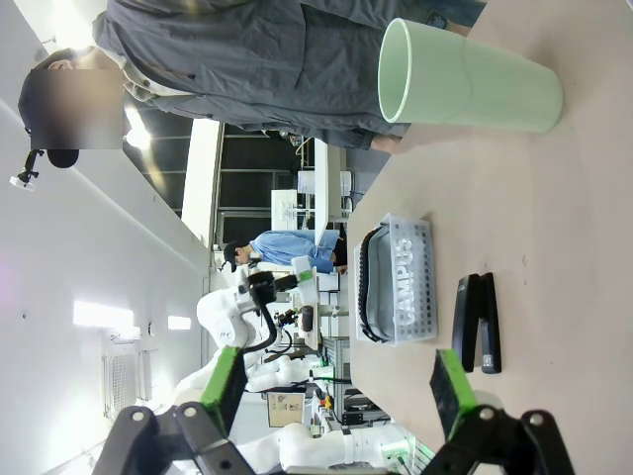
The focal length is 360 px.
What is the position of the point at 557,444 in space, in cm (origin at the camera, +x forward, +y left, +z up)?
(6.9, -6.4, -5.3)

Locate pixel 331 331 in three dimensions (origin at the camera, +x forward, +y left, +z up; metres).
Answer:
(3.052, -0.129, -0.741)

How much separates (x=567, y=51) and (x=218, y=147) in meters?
6.145

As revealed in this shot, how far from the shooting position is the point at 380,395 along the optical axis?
842 mm

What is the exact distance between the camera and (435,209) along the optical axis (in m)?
0.552

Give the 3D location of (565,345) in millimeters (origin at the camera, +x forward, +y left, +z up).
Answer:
(254, -220, -88)

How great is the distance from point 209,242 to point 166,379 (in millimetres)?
2565

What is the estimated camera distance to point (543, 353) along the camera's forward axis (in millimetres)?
282

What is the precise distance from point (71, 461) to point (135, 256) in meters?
2.075

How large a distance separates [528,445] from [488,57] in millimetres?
272

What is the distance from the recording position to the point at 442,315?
0.518m

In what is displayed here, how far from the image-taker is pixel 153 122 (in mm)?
5701

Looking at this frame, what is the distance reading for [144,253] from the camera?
11.244 feet

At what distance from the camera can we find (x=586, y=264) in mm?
236

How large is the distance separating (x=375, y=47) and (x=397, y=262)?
1.360 feet

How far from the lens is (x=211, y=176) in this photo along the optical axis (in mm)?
5688

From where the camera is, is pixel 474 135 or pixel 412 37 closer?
pixel 412 37

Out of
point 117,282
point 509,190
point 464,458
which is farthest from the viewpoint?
point 117,282

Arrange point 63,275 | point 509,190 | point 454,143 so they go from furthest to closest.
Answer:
point 63,275
point 454,143
point 509,190

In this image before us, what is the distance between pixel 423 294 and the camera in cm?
54.2

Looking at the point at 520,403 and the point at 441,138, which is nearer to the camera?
the point at 520,403

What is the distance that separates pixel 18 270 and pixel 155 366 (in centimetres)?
208.3
